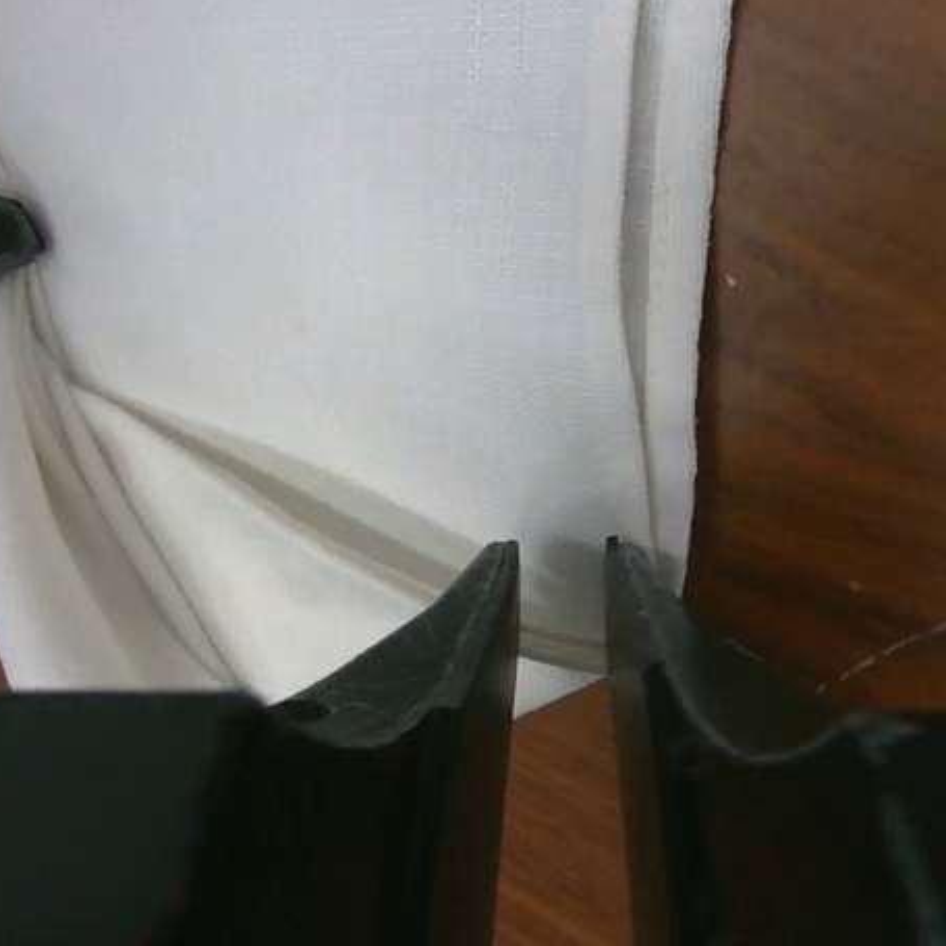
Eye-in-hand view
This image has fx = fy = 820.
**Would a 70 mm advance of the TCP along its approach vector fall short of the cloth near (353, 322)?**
No.

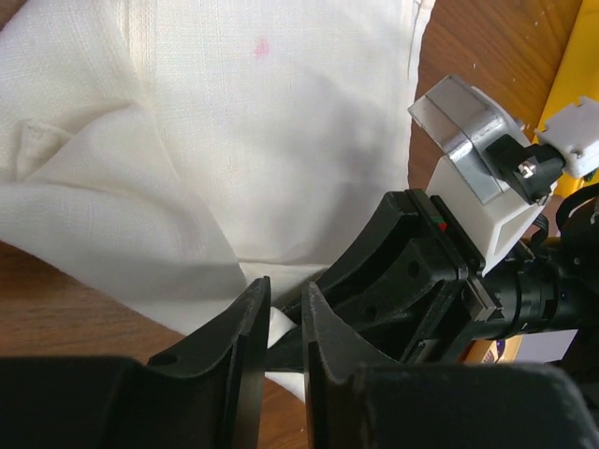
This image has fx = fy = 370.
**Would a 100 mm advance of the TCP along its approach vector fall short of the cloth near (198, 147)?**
No.

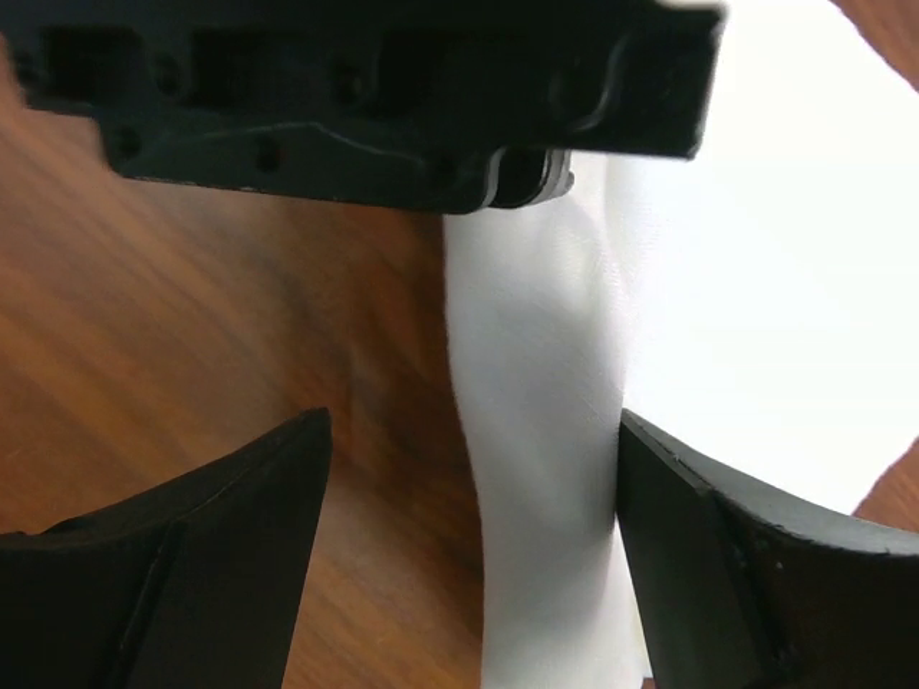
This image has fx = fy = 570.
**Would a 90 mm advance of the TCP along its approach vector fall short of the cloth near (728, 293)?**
No.

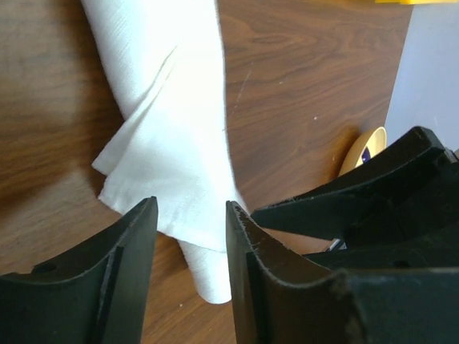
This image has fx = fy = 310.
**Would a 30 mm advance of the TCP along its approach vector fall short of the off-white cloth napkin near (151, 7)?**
Yes.

